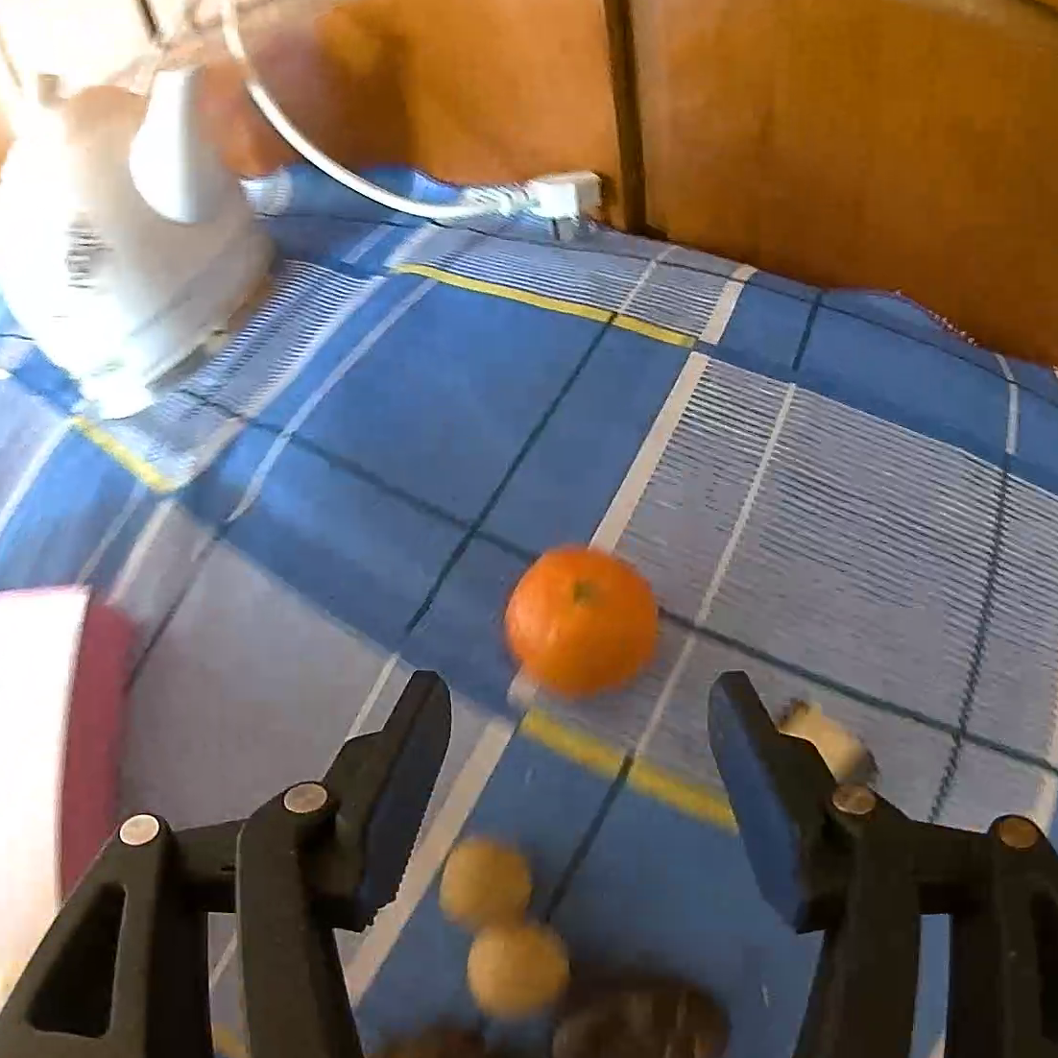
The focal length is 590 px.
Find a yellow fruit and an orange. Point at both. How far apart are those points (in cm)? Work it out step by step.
Yellow fruit: at (486, 879), depth ≈ 12.9 cm
Orange: at (582, 615), depth ≈ 15.1 cm
Difference in the image plane ≈ 7.1 cm
Depth difference = 15.1 - 12.9 = 2.2 cm
Total distance = sqrt(difference in the image plane^2 + depth difference^2) = sqrt(7.1^2 + 2.2^2) = 7.4 cm
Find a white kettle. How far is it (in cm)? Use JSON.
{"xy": [129, 247], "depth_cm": 19.3}
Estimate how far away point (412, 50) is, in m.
0.234
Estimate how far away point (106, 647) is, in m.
0.164
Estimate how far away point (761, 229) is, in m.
0.259
